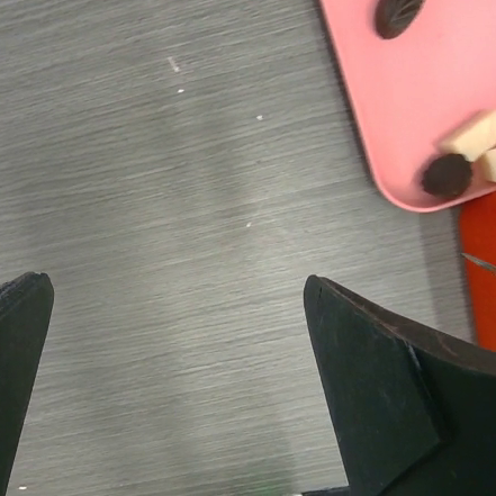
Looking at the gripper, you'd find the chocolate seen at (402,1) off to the right in this shot.
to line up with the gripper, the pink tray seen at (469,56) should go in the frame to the left.
